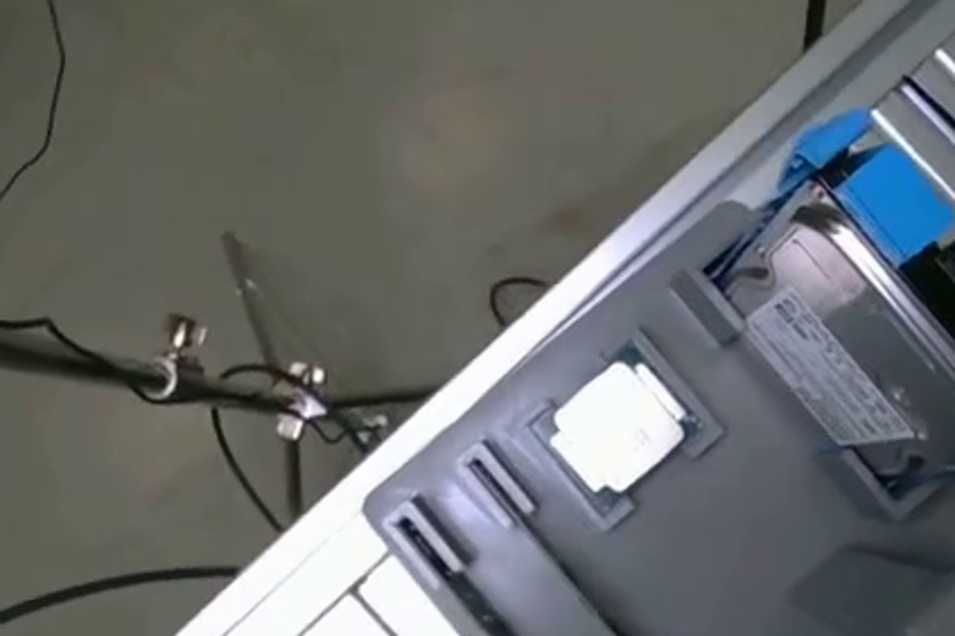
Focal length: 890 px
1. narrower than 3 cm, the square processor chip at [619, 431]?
No
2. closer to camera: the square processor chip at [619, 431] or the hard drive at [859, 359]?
The hard drive
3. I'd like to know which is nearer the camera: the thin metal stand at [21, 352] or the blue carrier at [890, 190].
The blue carrier
